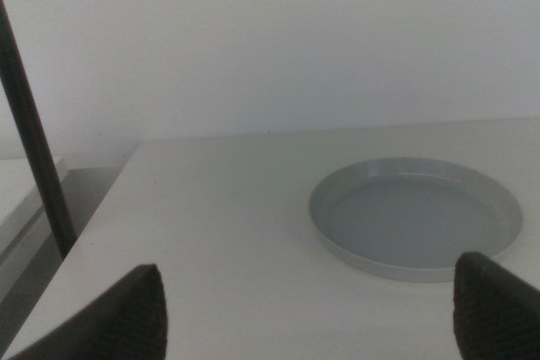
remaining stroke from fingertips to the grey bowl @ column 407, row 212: 30.5 centimeters
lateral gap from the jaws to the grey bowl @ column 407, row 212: 10.0 centimeters to the right
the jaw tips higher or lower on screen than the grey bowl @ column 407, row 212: lower
